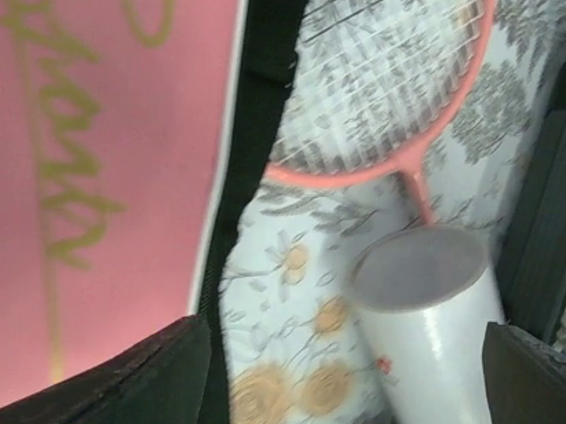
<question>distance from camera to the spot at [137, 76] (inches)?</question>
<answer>7.1 in</answer>
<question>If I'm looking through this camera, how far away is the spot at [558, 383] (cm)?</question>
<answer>9.3 cm</answer>
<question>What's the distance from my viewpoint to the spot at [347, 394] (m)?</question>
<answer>0.300 m</answer>
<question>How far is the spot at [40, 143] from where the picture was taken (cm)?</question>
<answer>16.8 cm</answer>
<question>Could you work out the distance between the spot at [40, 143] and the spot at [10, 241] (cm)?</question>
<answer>2.7 cm</answer>
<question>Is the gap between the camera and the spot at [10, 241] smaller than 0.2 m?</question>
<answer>yes</answer>
